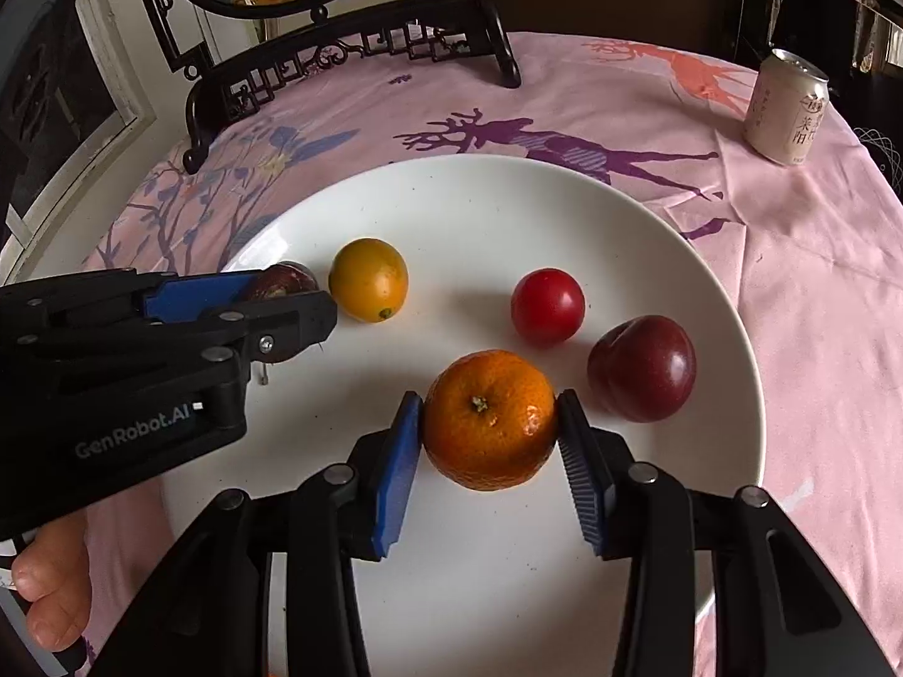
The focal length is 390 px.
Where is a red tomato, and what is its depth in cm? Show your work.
Pixel: (548, 299)
Opposite edges: (535, 270), (559, 342)
Apparent span = sqrt((559 - 535)^2 + (342 - 270)^2) = 76 px
Actual span: about 2.9 cm
Depth = focal length * actual span / apparent span = 390 * 2.9 / 76 = 14.9 cm
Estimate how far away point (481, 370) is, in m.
0.115
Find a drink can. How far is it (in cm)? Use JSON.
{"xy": [788, 101], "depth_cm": 19.9}
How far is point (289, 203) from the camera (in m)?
0.248
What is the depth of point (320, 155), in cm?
27.8
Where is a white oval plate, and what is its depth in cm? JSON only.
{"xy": [489, 608], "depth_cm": 10.6}
